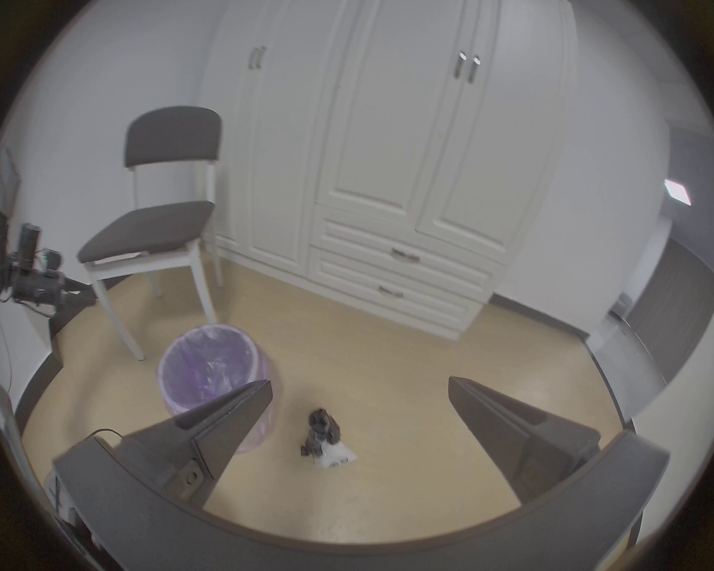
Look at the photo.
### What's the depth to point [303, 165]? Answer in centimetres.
64.6

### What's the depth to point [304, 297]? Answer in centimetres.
92.9

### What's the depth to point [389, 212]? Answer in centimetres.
65.7

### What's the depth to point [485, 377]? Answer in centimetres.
72.7

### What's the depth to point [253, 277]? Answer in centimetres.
96.4

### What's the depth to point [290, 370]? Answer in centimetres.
60.9

